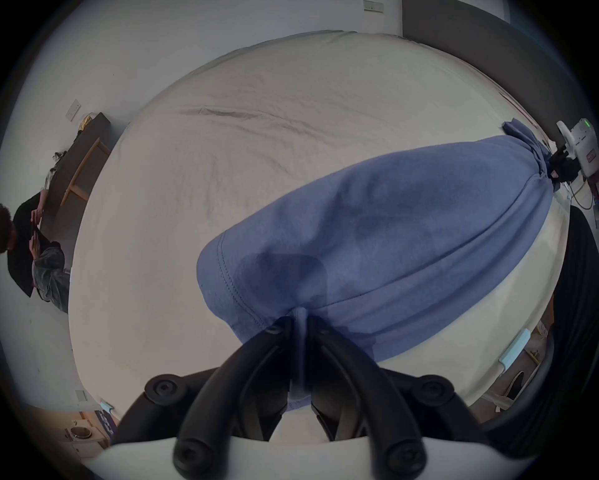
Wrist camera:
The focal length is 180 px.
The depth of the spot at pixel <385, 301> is 108 millimeters.
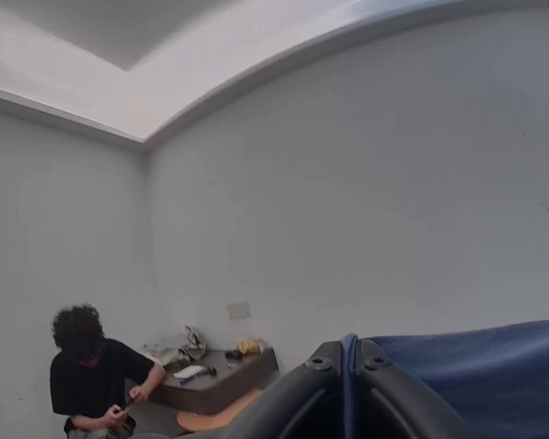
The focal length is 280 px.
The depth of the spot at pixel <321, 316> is 1421 millimeters.
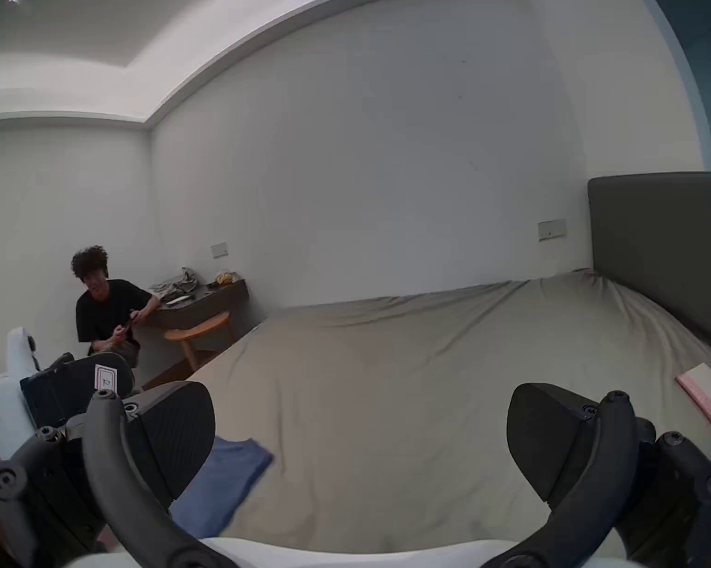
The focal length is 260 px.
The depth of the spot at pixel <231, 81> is 1383 millimeters.
